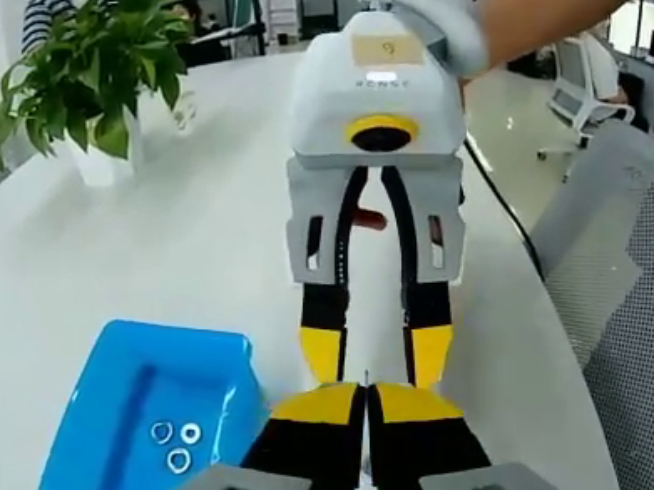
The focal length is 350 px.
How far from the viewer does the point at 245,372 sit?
20.2cm

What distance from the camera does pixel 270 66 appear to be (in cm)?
122.0

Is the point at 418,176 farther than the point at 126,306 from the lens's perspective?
No

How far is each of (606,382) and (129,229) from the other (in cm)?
54.7

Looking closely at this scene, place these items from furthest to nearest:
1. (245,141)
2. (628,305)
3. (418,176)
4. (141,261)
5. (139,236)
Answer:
(245,141)
(139,236)
(141,261)
(628,305)
(418,176)

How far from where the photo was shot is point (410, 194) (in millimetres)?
169

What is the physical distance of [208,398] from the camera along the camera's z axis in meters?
0.23

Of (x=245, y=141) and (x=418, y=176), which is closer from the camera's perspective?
(x=418, y=176)

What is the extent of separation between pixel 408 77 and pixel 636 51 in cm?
513.5

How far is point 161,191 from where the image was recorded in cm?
48.8

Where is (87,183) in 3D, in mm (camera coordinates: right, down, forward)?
(-447, -105, 538)

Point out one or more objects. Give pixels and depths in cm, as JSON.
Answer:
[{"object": "container", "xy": [124, 382], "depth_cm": 22.7}]

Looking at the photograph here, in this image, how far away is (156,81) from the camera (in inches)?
17.65

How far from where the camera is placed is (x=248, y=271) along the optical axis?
0.34m

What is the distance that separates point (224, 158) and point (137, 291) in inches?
11.75

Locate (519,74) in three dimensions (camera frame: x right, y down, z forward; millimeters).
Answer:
(2779, -2495, 4173)

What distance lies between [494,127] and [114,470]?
302.6 cm

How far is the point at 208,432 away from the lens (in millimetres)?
209
